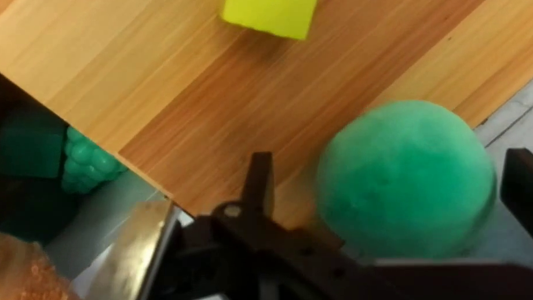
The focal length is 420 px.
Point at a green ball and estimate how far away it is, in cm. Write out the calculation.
Location: (407, 176)
Edges: (317, 179), (495, 179)
Size in the image = 495 - 317 = 178 px
Actual size: about 6.7 cm
Depth = focal length * actual size / size in the image = 420 * 6.7 / 178 = 15.8 cm
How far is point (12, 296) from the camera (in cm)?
16.2
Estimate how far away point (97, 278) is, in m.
0.088
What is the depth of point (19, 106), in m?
0.238
